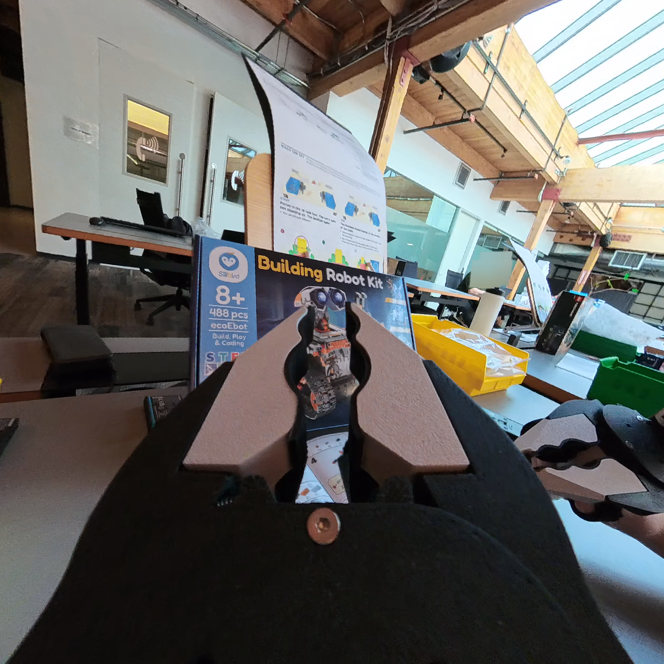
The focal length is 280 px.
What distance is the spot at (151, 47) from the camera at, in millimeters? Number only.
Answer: 3097
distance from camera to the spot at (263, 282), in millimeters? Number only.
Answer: 335
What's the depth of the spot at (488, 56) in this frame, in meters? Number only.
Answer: 3.323
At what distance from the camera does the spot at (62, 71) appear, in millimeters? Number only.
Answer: 2844
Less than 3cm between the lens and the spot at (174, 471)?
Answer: No
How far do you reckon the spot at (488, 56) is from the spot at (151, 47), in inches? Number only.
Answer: 152.9
